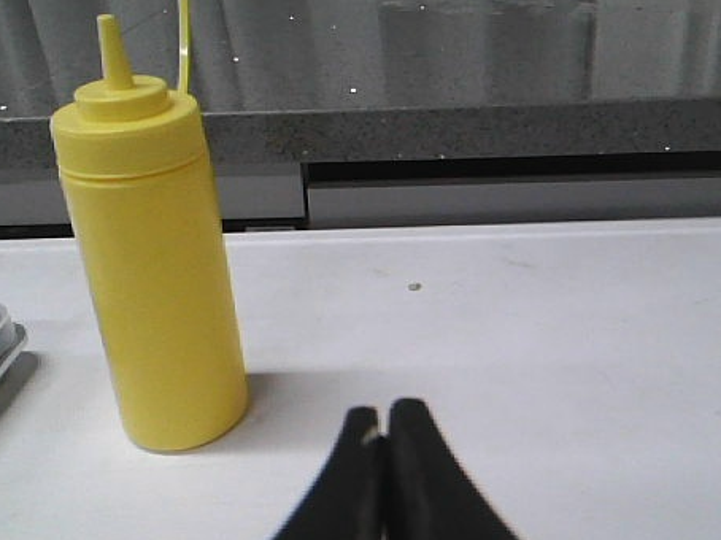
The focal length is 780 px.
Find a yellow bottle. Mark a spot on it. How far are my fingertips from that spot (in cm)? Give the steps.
Where the fingertips would meet: pixel (401, 461), depth ≈ 11.7 cm
Yellow bottle: pixel (131, 146), depth ≈ 30.1 cm
Forward = object depth − fingertip depth = 30.1 − 11.7 = 18.4 cm
Right of the fingertips ≈ -10.3 cm
Down from the fingertips ≈ -7.2 cm
Total distance = √(forward² + right² + down²) = √(18.4² + (-10.3)² + (-7.2)²) = 22.3 cm
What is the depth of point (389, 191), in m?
0.575
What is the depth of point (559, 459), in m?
0.353
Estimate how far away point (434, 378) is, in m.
0.412
